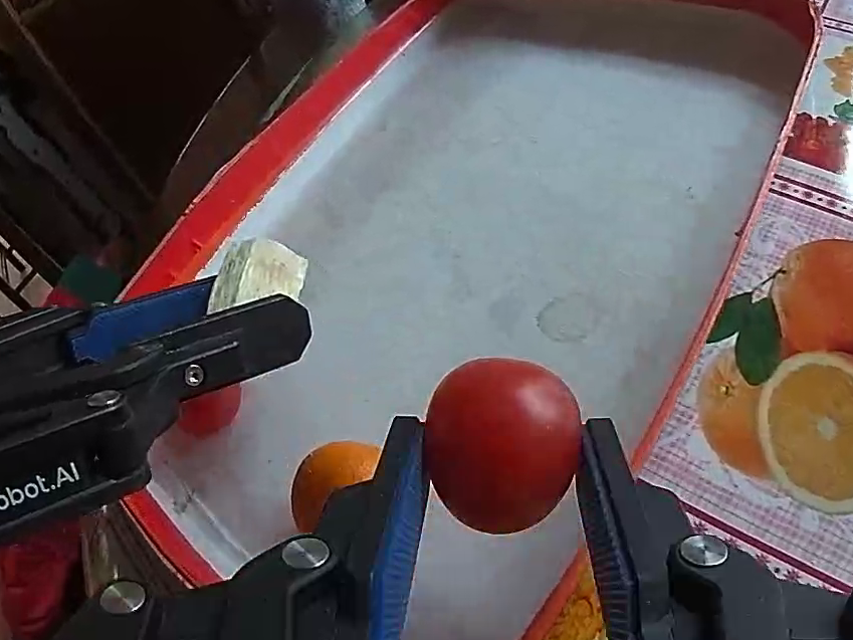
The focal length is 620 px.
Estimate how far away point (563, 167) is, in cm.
23.8
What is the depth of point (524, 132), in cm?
25.7
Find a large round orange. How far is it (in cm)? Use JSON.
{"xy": [830, 284], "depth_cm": 17.7}
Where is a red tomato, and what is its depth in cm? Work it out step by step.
Position in the image: (500, 420)
Endpoints: (424, 440), (580, 452)
Size in pixels = sqrt((580 - 424)^2 + (452 - 440)^2) = 156 px
Actual size: about 2.9 cm
Distance = focal length * actual size / size in pixels = 620 * 2.9 / 156 = 11.5 cm
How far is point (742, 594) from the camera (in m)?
0.068
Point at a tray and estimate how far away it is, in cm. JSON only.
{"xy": [534, 167], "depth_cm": 24.2}
